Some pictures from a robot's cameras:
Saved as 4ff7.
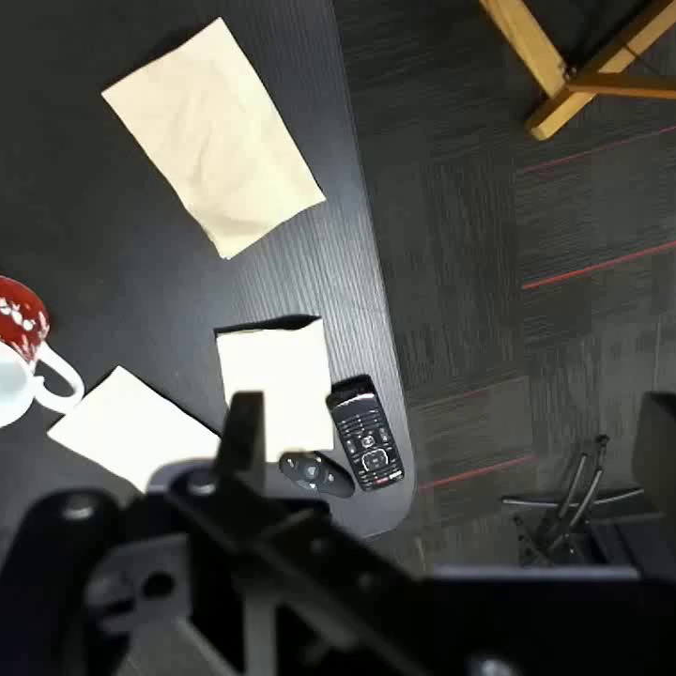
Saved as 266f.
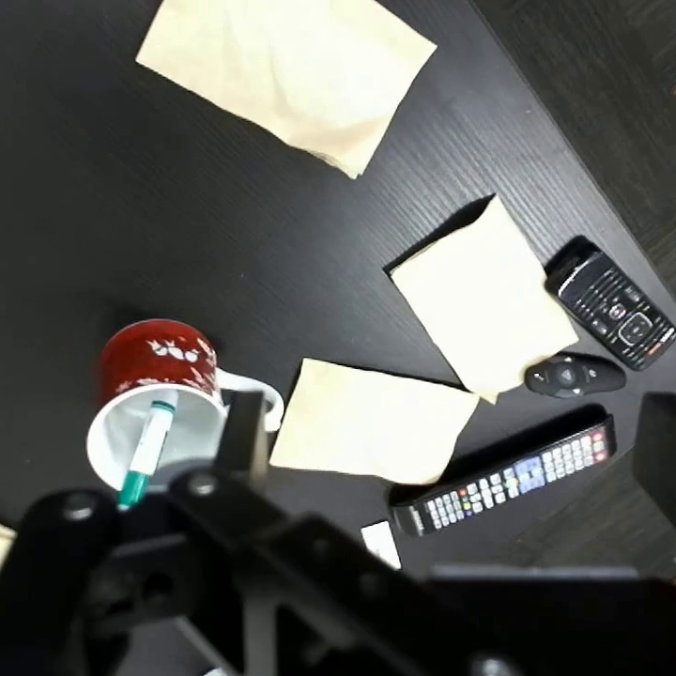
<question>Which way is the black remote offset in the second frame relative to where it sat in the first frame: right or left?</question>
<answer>right</answer>
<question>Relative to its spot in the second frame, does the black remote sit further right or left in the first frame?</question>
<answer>left</answer>
